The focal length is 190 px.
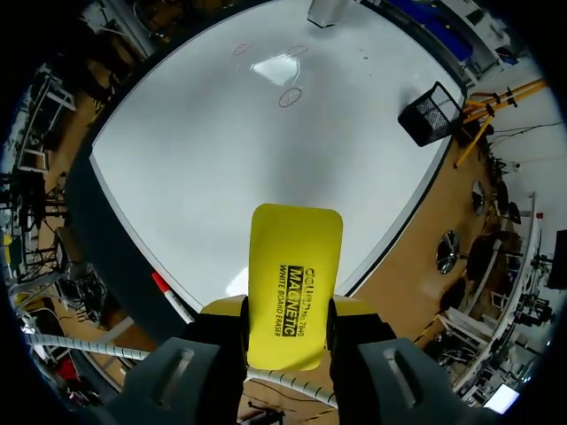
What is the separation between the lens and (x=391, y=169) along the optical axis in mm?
266

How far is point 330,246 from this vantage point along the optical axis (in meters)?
0.11

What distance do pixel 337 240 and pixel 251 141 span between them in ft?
0.67

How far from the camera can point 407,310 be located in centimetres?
112.8

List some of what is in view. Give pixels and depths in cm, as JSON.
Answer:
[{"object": "yellow eraser", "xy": [294, 266], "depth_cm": 10.6}]

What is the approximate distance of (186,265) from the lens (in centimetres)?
24.6

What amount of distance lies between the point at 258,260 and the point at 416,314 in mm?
1713

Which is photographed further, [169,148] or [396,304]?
[396,304]

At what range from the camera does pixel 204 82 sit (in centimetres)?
24.1

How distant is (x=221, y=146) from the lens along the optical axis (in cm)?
24.7

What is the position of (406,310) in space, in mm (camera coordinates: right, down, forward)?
(934, 743, 1128)

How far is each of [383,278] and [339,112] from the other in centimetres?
117.3

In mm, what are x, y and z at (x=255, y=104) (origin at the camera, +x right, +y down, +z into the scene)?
(-51, -173, 249)

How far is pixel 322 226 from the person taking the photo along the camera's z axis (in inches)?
4.30

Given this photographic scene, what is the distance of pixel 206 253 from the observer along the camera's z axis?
248 mm

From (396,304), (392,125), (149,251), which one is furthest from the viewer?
(396,304)

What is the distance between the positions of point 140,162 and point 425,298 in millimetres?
1849

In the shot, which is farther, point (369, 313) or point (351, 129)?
point (351, 129)
